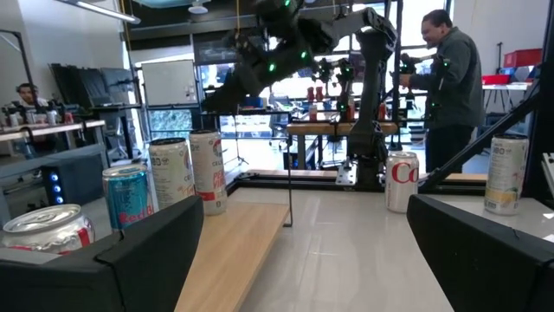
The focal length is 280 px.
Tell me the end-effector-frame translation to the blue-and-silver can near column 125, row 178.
left 8.0 inches, then down 3.4 inches, then forward 8.7 inches
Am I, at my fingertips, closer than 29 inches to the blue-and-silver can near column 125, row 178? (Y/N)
Y
